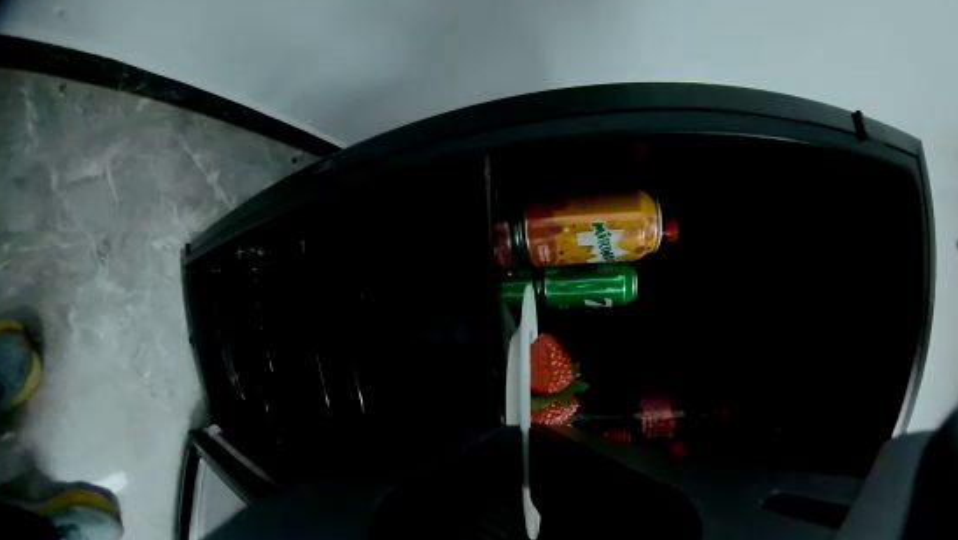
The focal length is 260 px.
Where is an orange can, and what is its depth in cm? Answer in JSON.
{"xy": [598, 227], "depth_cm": 20.0}
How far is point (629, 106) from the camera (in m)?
0.124
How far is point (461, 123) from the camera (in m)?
0.144
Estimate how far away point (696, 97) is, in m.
0.114
